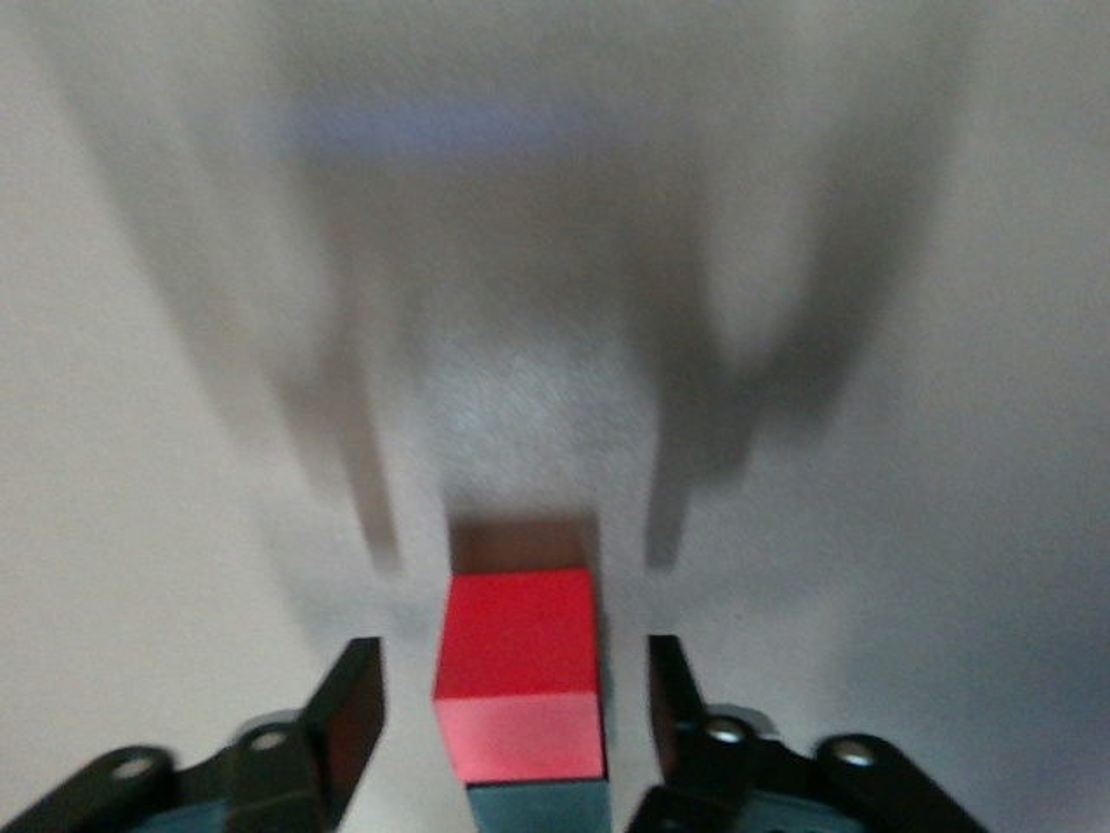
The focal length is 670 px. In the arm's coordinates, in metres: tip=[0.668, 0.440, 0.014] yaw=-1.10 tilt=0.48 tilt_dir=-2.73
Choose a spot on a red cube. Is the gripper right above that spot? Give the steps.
Red cube: at (517, 703)
Where the gripper would land: (515, 663)
Gap right in the image: about 0.002 m
Gap up in the image: about 0.015 m (measured parallel to the ground, though from here the point appears below the landing spot)
Image right, in the arm's axes = (cos(yaw), sin(yaw)) = (cos(-1.10), sin(-1.10)) = (0.454, -0.891)
Image up, in the arm's axes = (-sin(yaw), cos(yaw)) = (0.891, 0.454)
Move = gap right * image right + gap up * image up = 0.002 * (0.454, -0.891) + 0.015 * (0.891, 0.454) = (0.014, 0.005) m
Goal = tip + move = (0.668, 0.440) + (0.014, 0.005) = (0.682, 0.445) m
Length of the move = sqrt(0.014^2 + 0.005^2) = 0.015 m
Lined up (within 0.02 m)? 0.015 < 0.02, so yes
